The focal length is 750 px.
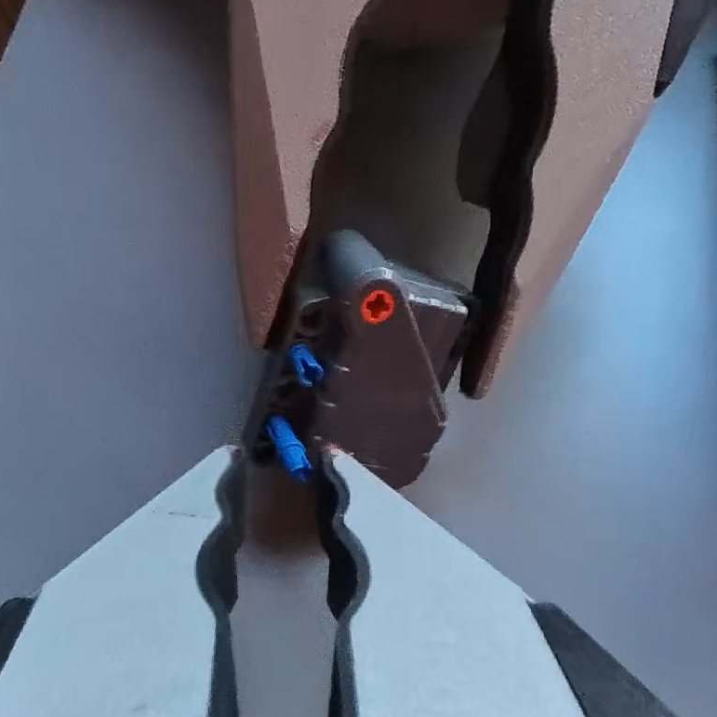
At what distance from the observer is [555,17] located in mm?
159

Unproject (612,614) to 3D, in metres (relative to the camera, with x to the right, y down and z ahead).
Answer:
(0.056, 0.058, 0.163)

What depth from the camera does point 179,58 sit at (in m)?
0.267

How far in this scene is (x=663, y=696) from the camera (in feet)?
0.503

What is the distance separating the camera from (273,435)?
15.1 cm

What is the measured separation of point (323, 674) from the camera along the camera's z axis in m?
0.158

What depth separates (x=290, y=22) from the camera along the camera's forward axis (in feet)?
0.481

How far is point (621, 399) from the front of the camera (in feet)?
0.631

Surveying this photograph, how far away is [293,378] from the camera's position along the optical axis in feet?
0.490

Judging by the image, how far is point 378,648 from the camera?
0.083m
